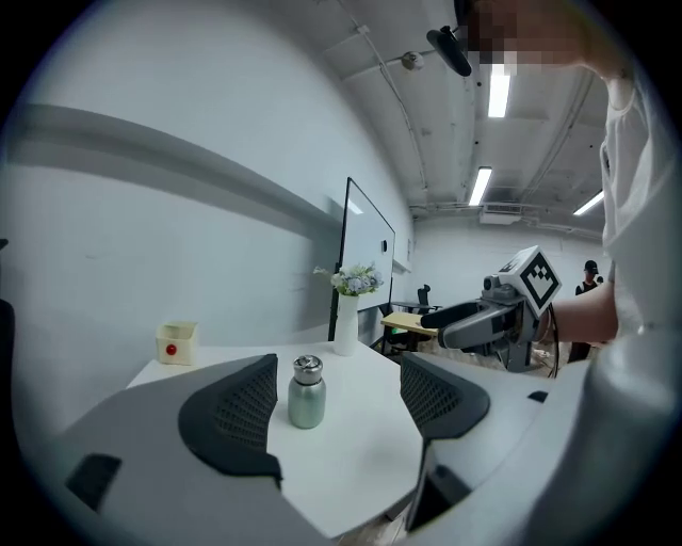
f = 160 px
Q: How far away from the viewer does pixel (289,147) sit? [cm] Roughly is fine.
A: Approximately 78 cm.
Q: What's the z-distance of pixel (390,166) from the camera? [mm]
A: Approximately 2507 mm.
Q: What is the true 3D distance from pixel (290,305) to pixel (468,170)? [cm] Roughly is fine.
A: Approximately 390 cm.
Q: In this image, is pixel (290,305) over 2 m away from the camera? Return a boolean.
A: False
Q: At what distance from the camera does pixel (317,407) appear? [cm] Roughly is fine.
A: Approximately 26 cm.
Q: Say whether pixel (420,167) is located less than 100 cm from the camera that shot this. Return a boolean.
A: False
